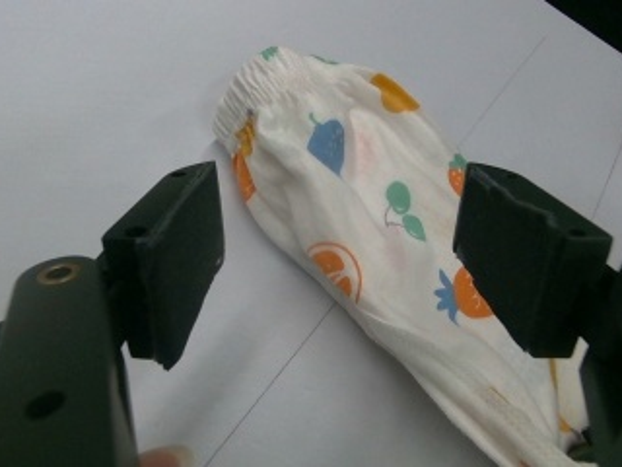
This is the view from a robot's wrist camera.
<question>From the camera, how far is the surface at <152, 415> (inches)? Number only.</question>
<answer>5.5</answer>
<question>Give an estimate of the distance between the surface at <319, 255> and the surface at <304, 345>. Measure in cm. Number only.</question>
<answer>3.6</answer>
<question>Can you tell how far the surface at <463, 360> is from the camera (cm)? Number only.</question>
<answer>15.8</answer>
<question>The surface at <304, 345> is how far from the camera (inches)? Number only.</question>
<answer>6.6</answer>
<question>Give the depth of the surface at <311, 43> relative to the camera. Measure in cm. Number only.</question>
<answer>25.8</answer>
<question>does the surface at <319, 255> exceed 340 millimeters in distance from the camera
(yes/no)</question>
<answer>no</answer>
